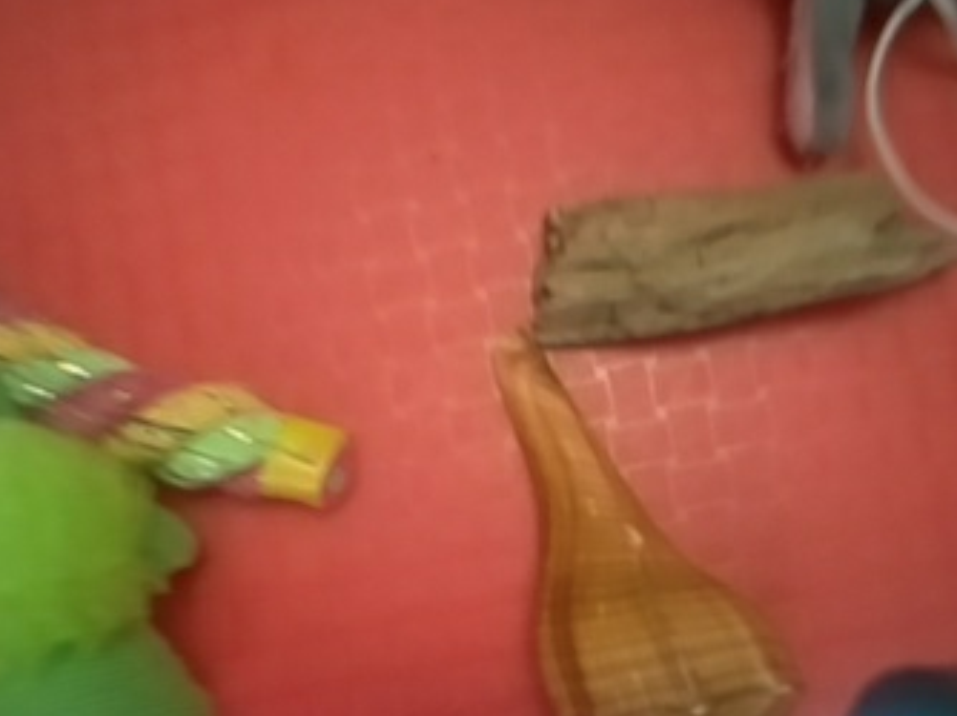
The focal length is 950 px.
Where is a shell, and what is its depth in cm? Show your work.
Location: (637, 622)
Opposite edges: (544, 681), (691, 563)
Size in pixels = √((691 − 544)² + (681 − 563)²) = 189 px
Real size ≈ 2.7 cm
Depth = focal length × real size / size in pixels = 950 × 2.7 / 189 = 13.6 cm
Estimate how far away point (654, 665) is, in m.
0.124
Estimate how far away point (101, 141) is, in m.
0.158
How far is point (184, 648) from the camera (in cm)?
15.4
